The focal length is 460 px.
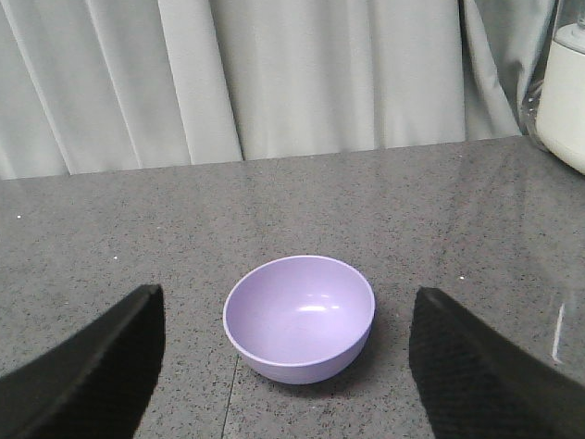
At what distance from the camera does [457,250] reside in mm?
536

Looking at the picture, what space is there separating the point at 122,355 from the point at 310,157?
28.22 inches

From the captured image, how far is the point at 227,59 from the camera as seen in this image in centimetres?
73.2

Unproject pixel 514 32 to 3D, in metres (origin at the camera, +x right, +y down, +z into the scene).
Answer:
(0.344, -0.290, 0.712)

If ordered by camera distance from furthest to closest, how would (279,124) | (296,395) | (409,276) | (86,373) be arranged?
(279,124), (409,276), (296,395), (86,373)

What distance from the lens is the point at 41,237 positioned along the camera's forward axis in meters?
0.68

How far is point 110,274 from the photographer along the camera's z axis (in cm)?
58.0

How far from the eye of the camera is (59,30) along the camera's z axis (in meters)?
0.72

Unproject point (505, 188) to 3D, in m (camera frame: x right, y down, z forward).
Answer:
(0.293, -0.043, 0.635)

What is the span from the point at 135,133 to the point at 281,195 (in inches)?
11.86

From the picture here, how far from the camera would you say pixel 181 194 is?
73.9 cm

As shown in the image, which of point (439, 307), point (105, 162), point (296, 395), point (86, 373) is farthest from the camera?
point (105, 162)

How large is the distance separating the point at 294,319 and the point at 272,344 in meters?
0.04

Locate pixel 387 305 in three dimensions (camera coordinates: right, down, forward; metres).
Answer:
(0.096, 0.087, 0.471)

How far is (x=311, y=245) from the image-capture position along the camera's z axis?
1.891 ft

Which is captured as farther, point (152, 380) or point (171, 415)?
point (171, 415)

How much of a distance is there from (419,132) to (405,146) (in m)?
0.03

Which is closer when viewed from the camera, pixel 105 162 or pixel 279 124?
pixel 279 124

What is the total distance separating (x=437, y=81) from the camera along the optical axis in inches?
28.55

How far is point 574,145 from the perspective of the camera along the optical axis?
610 mm

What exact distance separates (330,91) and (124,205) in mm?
379

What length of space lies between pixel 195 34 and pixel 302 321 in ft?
1.57

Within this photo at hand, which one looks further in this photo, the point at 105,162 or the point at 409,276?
the point at 105,162
